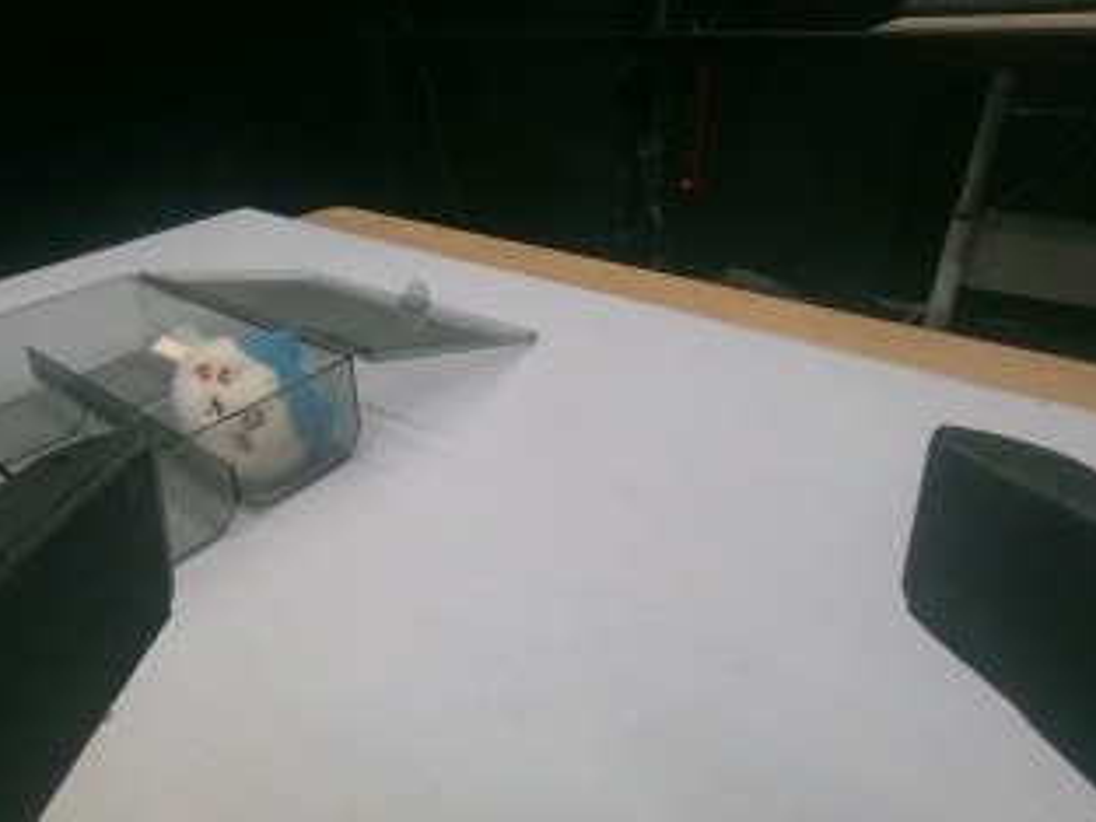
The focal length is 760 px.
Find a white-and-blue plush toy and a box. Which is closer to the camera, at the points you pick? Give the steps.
White-and-blue plush toy: pixel (257, 417), depth ≈ 27.2 cm
Box: pixel (54, 372), depth ≈ 36.1 cm
Comparison: 27.2 < 36.1
Closer to the camera: white-and-blue plush toy
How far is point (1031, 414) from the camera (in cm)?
31.9
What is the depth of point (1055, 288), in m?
1.405
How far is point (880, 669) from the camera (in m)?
0.209
